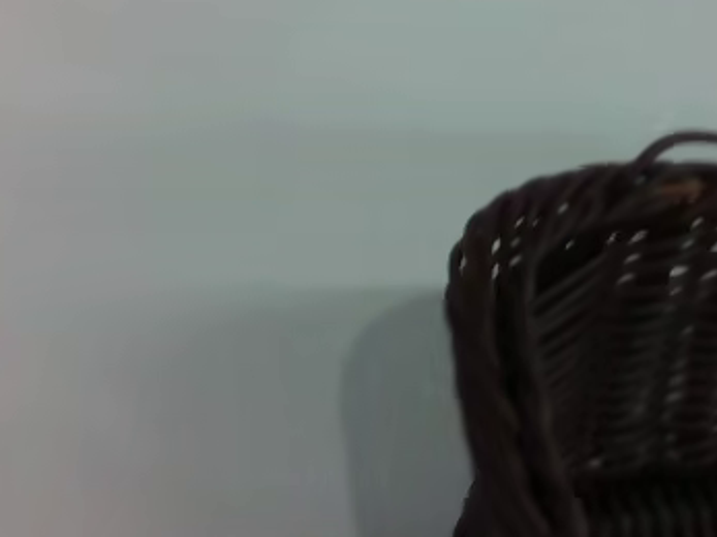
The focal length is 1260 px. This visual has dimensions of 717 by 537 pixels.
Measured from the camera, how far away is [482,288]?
0.802 ft

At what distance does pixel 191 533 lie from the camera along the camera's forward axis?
0.318 meters

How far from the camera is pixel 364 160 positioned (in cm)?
40.9

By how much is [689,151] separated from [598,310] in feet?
0.562

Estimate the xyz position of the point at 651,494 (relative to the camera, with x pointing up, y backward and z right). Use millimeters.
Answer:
(-59, -330, 76)

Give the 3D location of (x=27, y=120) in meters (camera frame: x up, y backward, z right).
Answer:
(0.046, -0.396, -0.103)

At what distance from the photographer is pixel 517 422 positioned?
0.758 ft

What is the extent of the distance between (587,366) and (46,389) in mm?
142

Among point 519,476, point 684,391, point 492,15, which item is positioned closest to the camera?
point 519,476

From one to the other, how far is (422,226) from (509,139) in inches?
2.13

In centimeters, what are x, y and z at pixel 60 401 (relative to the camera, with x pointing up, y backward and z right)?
(-3.5, -33.5, -7.8)

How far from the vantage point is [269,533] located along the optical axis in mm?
321

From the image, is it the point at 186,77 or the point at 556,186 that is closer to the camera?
the point at 556,186

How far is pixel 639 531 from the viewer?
32.4 cm

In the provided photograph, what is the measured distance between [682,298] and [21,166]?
20.4 centimetres

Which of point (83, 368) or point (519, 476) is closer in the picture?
point (519, 476)

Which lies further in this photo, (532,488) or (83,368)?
(83,368)

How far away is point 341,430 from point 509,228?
0.357 feet

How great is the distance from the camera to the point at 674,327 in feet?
0.981

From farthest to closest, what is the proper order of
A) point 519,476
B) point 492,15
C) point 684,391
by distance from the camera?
point 492,15 → point 684,391 → point 519,476

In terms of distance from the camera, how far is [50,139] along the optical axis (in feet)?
1.288

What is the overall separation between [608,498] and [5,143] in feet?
0.682

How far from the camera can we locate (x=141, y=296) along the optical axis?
0.361 meters
